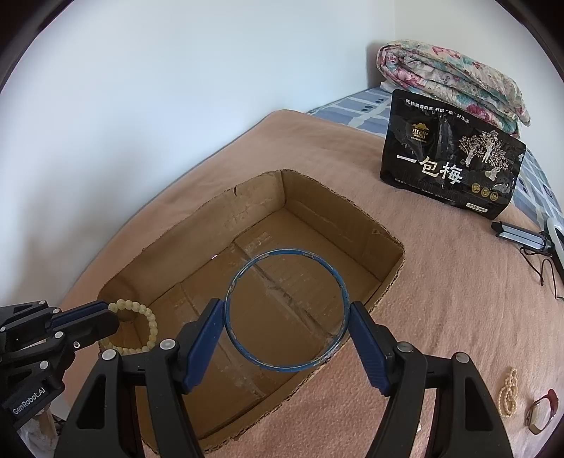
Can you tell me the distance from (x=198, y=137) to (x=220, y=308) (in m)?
0.368

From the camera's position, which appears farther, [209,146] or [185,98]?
[209,146]

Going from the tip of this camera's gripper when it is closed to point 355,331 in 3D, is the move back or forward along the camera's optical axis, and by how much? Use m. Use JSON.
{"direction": "back", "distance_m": 0.030}

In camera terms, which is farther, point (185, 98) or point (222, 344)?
point (185, 98)

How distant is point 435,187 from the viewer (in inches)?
10.29

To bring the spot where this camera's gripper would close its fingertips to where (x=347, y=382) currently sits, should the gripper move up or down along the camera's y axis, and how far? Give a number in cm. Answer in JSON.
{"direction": "down", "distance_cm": 8.3}

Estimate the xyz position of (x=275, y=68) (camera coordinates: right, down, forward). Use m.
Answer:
(-0.019, -0.419, 0.387)

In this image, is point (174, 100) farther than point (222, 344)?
Yes

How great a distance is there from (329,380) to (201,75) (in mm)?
479

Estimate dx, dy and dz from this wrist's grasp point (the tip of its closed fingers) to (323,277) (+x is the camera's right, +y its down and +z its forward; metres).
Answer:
(0.038, -0.004, 0.083)

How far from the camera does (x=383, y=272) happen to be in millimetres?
192

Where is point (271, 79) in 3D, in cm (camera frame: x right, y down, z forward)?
(-2.9, -38.8, 40.2)

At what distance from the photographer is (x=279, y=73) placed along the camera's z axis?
406mm

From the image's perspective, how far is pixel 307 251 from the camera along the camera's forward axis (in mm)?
226

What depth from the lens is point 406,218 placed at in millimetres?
257

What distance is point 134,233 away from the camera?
284 mm

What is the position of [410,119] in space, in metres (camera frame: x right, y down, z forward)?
(0.171, -0.169, 0.219)

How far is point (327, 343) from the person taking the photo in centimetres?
17.3

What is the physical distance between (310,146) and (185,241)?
0.949ft

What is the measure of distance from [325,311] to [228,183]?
0.245m

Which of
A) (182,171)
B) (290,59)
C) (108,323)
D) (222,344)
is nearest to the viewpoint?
(108,323)

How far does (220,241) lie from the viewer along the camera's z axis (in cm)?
23.8

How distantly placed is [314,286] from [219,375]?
0.405 ft

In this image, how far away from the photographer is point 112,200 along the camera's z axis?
0.279 m

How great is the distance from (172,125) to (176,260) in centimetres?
25.7

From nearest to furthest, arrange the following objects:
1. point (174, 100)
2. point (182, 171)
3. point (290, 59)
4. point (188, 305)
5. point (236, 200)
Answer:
point (188, 305) < point (236, 200) < point (174, 100) < point (182, 171) < point (290, 59)

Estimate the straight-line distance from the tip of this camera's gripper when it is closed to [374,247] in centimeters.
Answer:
10.6
